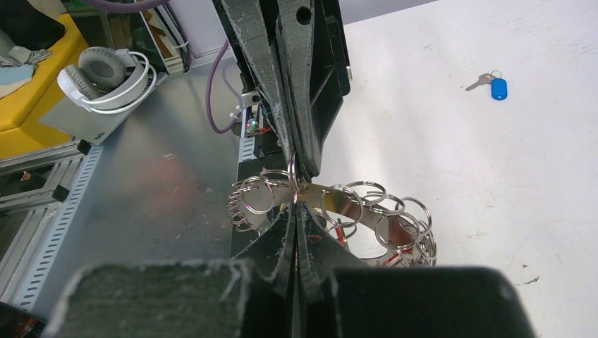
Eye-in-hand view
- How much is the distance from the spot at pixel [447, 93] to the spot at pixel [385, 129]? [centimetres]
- 12.4 centimeters
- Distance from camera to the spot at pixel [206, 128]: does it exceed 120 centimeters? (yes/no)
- no
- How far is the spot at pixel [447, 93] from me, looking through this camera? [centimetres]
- 50.5 centimeters
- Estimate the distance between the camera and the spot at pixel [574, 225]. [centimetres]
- 34.3 centimeters
